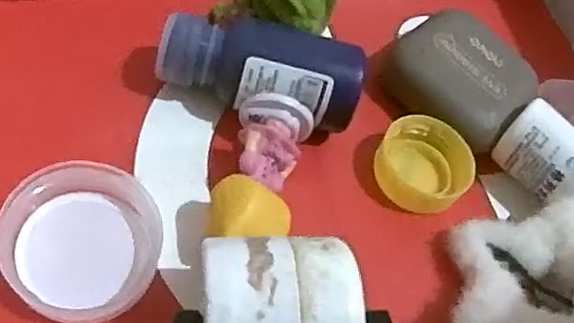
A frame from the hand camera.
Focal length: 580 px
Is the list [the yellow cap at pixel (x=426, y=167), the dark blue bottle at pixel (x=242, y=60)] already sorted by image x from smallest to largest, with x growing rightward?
no
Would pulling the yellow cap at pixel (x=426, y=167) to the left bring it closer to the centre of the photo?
yes
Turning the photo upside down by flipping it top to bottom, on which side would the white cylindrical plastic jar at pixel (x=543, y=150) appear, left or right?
right
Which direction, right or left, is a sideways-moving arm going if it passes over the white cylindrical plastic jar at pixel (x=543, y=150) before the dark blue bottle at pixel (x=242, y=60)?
left
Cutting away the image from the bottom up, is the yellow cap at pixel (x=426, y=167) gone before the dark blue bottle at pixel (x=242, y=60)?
yes
